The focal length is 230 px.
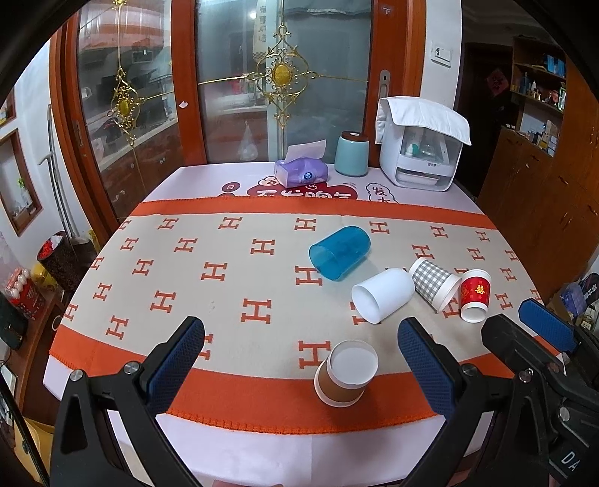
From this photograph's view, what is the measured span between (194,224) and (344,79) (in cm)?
66.8

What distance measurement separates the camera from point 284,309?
0.353 metres

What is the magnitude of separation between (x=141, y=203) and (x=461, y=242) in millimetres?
929

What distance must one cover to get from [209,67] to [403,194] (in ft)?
2.581

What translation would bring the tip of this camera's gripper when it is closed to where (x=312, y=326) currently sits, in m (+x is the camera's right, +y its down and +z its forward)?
(0.021, 0.073, 0.202)

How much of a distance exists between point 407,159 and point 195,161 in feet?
2.509

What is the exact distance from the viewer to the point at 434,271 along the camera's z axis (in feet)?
1.098

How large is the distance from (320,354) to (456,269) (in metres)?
0.352

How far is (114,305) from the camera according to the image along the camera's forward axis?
1.085 ft

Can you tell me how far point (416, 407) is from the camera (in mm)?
232

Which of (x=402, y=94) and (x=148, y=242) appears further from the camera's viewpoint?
(x=402, y=94)

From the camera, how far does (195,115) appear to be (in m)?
0.662

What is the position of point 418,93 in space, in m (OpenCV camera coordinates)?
(0.421, -0.564, 0.580)

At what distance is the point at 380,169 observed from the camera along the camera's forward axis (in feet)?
2.561

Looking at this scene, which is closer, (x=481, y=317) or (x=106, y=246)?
(x=481, y=317)

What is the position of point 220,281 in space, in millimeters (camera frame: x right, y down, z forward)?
(-137, 49, 389)

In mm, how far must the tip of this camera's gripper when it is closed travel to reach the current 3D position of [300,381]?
193

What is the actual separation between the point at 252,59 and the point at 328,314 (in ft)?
2.607

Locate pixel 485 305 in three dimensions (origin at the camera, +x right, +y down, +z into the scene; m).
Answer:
(0.316, 0.087, 0.286)

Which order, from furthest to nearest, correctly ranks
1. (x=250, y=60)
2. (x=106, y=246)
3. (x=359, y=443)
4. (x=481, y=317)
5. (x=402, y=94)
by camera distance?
(x=402, y=94), (x=250, y=60), (x=106, y=246), (x=481, y=317), (x=359, y=443)

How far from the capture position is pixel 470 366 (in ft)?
0.202

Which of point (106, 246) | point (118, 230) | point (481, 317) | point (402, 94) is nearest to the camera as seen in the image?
point (481, 317)

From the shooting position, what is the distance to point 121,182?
1.026 meters

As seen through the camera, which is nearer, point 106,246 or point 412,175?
point 106,246

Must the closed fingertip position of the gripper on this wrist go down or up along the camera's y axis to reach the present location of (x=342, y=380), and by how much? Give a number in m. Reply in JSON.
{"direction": "down", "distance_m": 0.090}

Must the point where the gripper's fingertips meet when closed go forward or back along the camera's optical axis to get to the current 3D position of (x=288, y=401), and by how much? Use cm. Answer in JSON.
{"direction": "forward", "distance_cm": 11.9}

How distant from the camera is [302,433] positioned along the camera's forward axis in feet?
0.713
